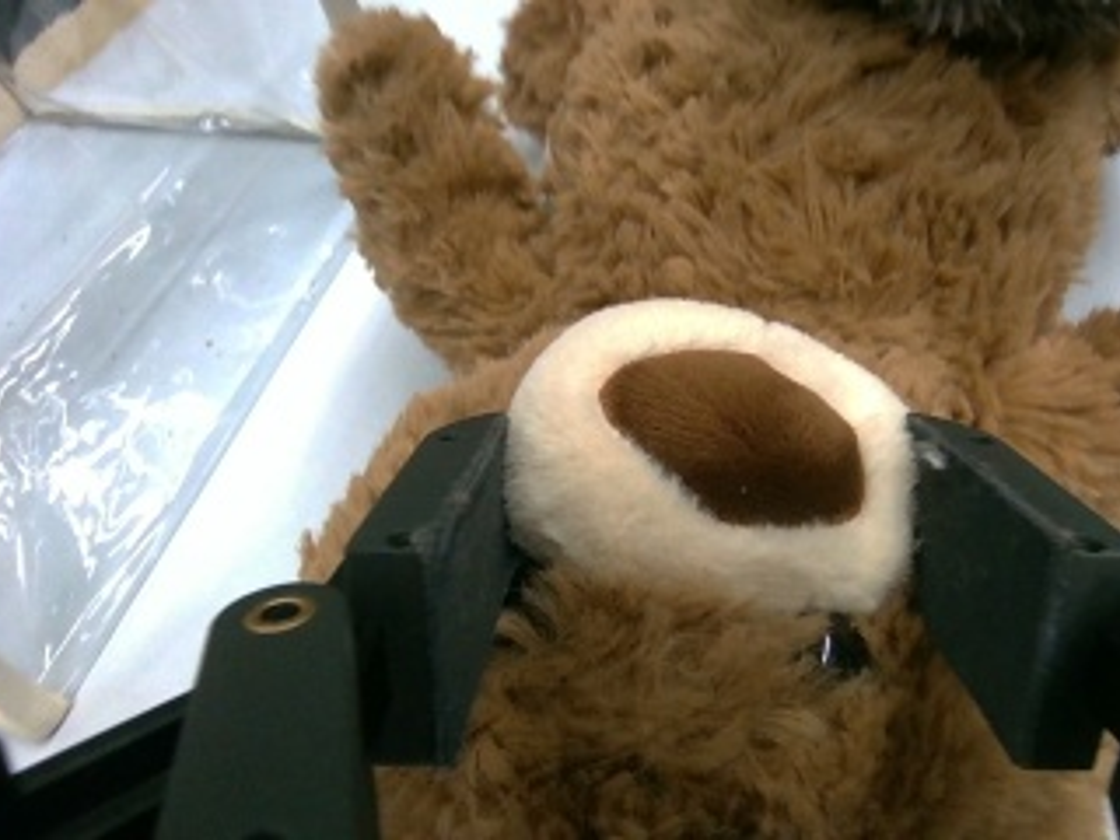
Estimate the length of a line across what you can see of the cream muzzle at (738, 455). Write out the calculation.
Actual size ≈ 5.6 cm
Opposite edges: (509, 412), (907, 488)
Size in pixels = √((907 − 509)² + (488 − 412)²) = 405 px
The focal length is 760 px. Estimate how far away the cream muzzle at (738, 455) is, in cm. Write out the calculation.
Depth = focal length × actual size / size in pixels = 760 × 5.6 / 405 = 10.5 cm
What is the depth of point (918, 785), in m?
0.092
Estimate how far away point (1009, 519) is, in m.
0.079
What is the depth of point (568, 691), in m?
0.093
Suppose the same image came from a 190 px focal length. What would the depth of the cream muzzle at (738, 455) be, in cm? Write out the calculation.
Depth = focal length × actual size / size in pixels = 190 × 5.6 / 405 = 2.6 cm
